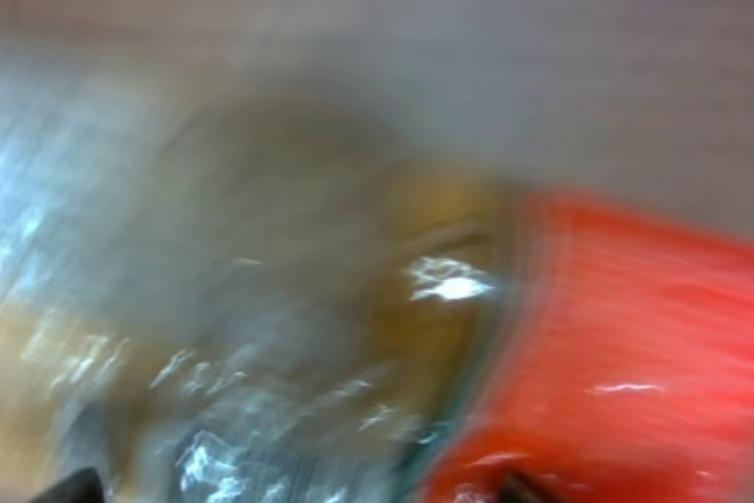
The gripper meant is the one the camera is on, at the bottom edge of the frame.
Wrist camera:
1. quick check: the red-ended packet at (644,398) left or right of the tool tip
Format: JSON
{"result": "right"}
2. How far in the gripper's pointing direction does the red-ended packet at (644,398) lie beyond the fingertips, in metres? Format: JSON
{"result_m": 0.029}
